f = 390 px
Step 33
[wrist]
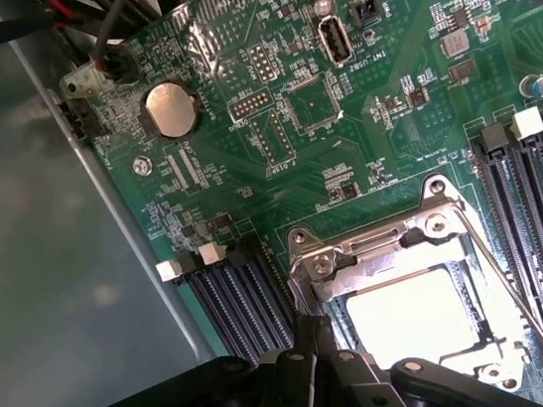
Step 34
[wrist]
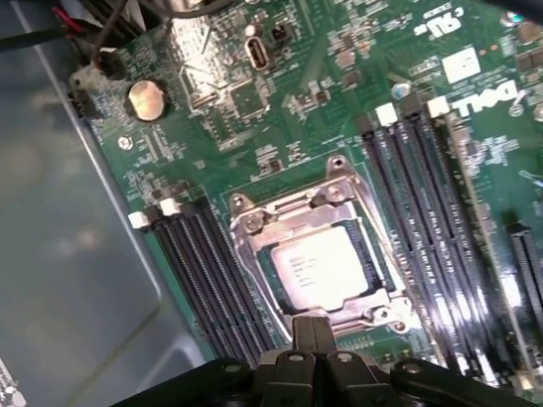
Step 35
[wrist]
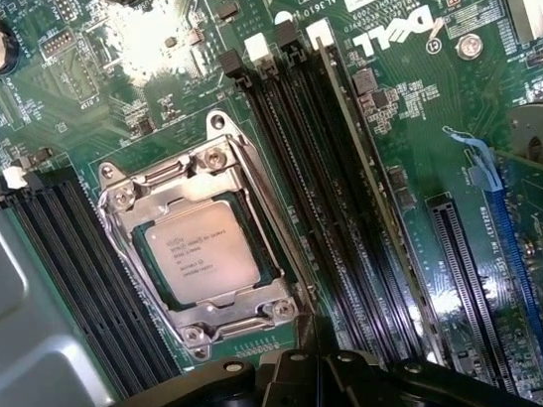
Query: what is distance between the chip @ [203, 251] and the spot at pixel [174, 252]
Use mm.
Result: about 13 millimetres
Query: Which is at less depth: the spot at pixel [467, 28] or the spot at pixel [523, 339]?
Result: the spot at pixel [467, 28]
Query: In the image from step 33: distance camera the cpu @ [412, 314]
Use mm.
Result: about 153 millimetres
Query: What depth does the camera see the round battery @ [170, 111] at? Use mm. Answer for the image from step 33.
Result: about 147 millimetres
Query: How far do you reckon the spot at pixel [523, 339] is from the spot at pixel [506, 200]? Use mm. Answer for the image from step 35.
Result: about 67 millimetres
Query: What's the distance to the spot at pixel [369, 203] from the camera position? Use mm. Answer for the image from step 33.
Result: about 150 millimetres
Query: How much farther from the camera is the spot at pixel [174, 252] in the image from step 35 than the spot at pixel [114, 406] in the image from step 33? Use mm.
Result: 83 millimetres
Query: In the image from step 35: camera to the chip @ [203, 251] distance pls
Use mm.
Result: about 165 millimetres
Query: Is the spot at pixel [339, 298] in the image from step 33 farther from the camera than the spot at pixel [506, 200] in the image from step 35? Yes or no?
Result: yes
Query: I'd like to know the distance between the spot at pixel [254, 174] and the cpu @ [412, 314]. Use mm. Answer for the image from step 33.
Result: about 84 millimetres
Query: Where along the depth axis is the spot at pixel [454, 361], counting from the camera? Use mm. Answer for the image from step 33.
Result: about 157 millimetres
